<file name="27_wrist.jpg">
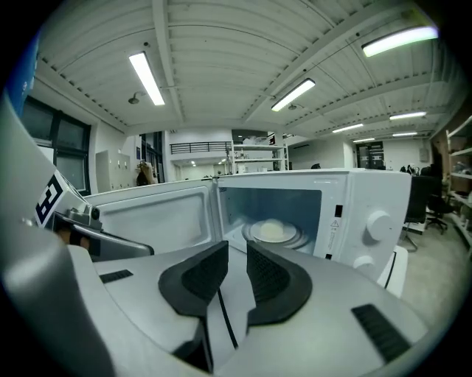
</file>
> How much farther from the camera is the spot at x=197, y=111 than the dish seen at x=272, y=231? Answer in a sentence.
The range offset of the spot at x=197, y=111 beyond the dish seen at x=272, y=231 is 2.252 metres.
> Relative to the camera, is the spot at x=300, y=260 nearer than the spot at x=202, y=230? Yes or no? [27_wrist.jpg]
Yes.
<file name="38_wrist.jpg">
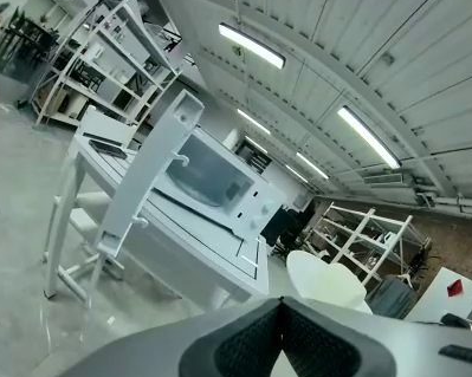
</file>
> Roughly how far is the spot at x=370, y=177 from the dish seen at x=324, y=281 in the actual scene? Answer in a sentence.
The distance separating the spot at x=370, y=177 and the dish seen at x=324, y=281 is roughly 4.078 metres.
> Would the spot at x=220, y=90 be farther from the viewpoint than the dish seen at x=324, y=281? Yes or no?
Yes.
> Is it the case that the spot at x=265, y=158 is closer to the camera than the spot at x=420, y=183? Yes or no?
No.
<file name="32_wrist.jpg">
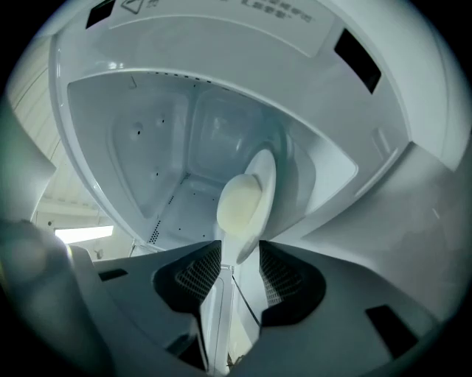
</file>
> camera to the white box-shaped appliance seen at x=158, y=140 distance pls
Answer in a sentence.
Seen from the camera, the white box-shaped appliance seen at x=158, y=140 lies at a depth of 0.189 metres.
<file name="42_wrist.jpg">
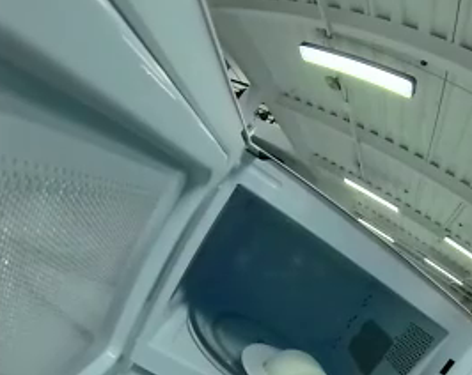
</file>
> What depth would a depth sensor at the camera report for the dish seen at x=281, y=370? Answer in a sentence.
The depth of the dish seen at x=281, y=370 is 0.247 metres.
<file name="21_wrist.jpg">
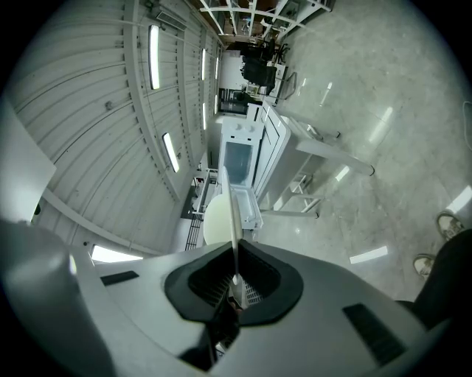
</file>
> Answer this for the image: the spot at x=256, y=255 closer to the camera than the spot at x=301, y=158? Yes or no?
Yes.
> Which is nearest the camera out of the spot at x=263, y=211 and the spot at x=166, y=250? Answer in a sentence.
Comparing how far the spot at x=263, y=211 and the spot at x=166, y=250 are from the camera, the nearer is the spot at x=263, y=211.
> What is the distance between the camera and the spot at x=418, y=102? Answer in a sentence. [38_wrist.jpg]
The camera depth at the spot at x=418, y=102 is 1.324 metres.
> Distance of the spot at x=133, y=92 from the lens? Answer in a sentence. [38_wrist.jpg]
Along the camera's viewing axis, the spot at x=133, y=92 is 3.497 metres out.
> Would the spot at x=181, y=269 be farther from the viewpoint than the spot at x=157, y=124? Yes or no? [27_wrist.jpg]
No.
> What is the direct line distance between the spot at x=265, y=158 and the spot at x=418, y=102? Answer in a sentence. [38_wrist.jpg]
The segment joining the spot at x=265, y=158 and the spot at x=418, y=102 has a length of 3.453 metres.
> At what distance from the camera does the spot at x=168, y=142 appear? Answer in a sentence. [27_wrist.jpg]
The distance between the camera and the spot at x=168, y=142 comes out to 3.910 metres.
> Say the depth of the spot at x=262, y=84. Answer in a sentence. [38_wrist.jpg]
The spot at x=262, y=84 sits 3.752 metres from the camera.
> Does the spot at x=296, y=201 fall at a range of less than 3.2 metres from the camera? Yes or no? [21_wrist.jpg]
Yes.
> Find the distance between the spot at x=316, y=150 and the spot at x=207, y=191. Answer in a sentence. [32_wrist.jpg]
The segment joining the spot at x=316, y=150 and the spot at x=207, y=191 has a length of 0.345 metres.
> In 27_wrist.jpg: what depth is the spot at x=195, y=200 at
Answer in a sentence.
The z-distance from the camera to the spot at x=195, y=200 is 0.314 metres.
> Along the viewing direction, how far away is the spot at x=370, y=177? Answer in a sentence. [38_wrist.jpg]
The camera is separated from the spot at x=370, y=177 by 3.160 metres.
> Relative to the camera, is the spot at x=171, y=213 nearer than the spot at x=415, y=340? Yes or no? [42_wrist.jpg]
Yes.
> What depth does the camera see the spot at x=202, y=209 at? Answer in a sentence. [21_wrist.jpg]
Seen from the camera, the spot at x=202, y=209 lies at a depth of 3.495 metres.
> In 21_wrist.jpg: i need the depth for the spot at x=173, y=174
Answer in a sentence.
Along the camera's viewing axis, the spot at x=173, y=174 is 3.288 metres out.
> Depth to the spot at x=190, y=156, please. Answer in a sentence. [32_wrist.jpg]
Judging by eye, the spot at x=190, y=156 is 0.342 metres from the camera.
